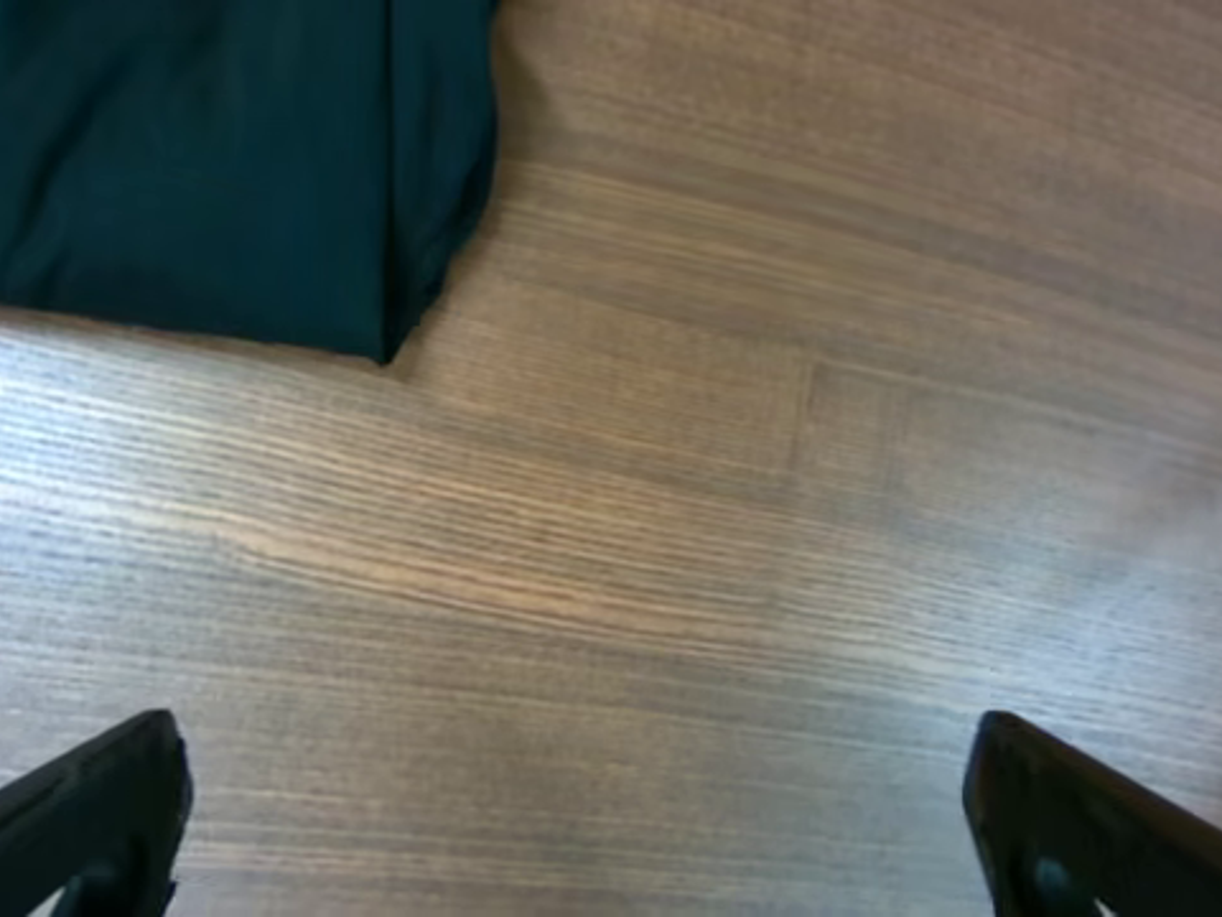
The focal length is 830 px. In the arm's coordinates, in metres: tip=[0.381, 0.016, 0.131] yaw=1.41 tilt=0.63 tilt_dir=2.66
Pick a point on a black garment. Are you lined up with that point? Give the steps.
Black garment: pixel (171, 164)
Spot straight below the gripper: (463, 647)
Error right in the picture ≈ -0.075 m
Error up in the picture ≈ 0.113 m
Picture right, in the arm's axes = (cos(yaw), sin(yaw)) = (cos(1.41), sin(1.41)) = (0.160, 0.987)
Picture up, in the arm's axes = (-sin(yaw), cos(yaw)) = (-0.987, 0.160)
Move = error right · picture right + error up · picture up = -0.075 · (0.160, 0.987) + 0.113 · (-0.987, 0.160) = (-0.124, -0.056) m
New position = tip + move = (0.381, 0.016) + (-0.124, -0.056) = (0.257, -0.040) m
Length of the move = √((-0.124)² + (-0.056)²) = 0.136 m
Lined up (within 0.02 m)? 0.136 ≥ 0.02, so no
